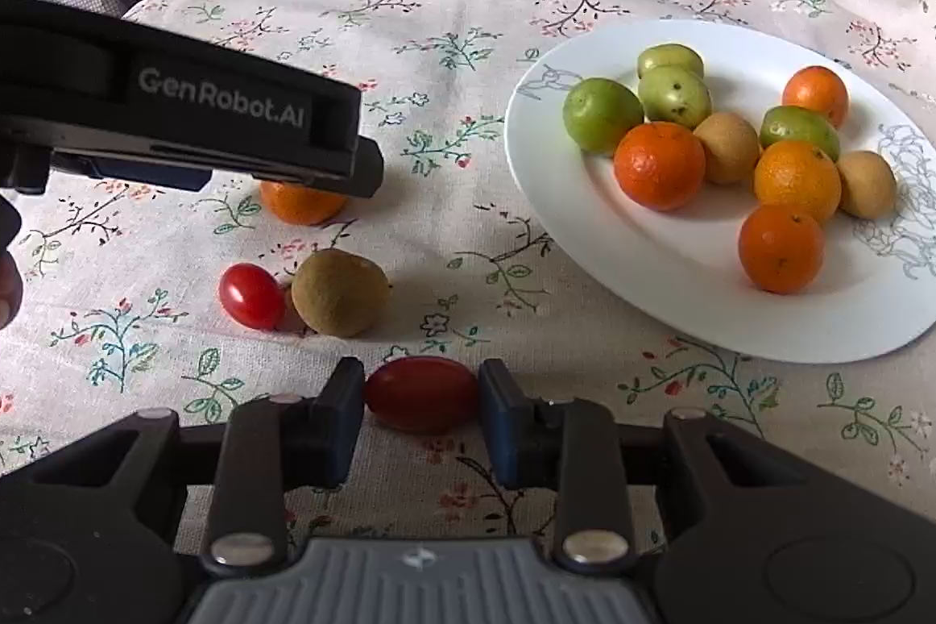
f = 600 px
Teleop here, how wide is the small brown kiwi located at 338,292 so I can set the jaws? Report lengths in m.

0.029 m

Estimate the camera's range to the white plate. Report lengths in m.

0.164 m

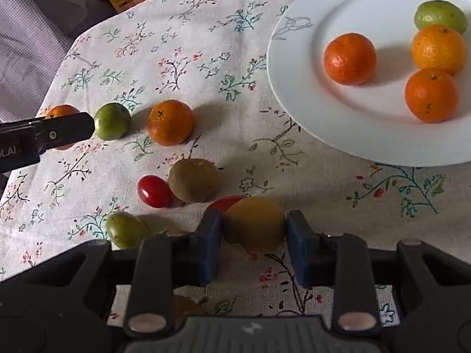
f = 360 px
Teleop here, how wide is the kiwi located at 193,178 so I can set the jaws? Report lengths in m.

0.031 m

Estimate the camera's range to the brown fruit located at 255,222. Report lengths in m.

0.138 m

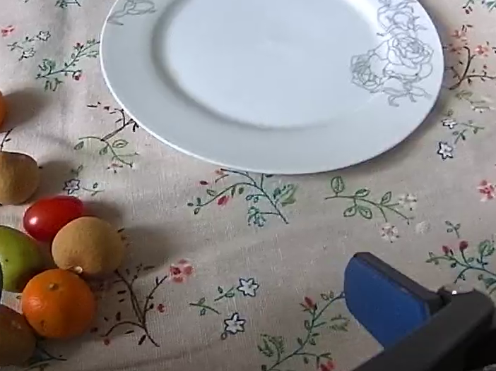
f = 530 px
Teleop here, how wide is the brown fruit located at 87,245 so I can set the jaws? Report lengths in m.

0.030 m

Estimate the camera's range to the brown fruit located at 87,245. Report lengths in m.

0.215 m

